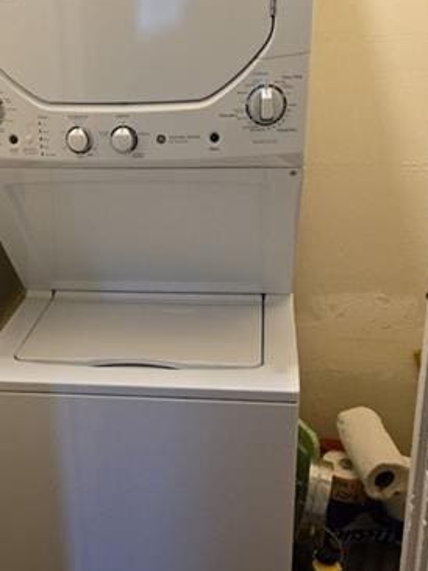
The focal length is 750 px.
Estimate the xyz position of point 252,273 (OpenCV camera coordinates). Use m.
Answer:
(0.08, -0.02, 1.67)

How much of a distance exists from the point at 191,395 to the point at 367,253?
0.80m

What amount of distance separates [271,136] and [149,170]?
0.25 metres

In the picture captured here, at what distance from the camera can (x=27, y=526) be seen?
1458mm

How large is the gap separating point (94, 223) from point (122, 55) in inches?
14.4

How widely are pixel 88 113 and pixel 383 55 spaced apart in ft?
2.46

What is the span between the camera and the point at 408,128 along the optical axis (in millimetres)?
1827

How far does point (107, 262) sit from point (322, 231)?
588mm

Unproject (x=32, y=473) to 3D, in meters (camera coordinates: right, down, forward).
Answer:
(-0.35, 0.37, 1.41)

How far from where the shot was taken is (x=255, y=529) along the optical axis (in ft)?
4.66

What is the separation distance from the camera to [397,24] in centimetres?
175

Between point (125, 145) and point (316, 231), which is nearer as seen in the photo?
point (125, 145)

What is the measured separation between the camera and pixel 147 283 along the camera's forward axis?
169cm

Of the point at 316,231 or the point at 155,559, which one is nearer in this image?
the point at 155,559

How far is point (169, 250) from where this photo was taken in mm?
1623

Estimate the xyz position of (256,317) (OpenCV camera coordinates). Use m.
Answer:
(0.09, 0.07, 1.62)

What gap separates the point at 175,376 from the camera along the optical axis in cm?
136

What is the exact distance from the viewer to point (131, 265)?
1.66 meters

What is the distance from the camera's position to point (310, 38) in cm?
135

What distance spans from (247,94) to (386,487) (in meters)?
0.92

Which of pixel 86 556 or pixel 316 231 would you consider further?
pixel 316 231
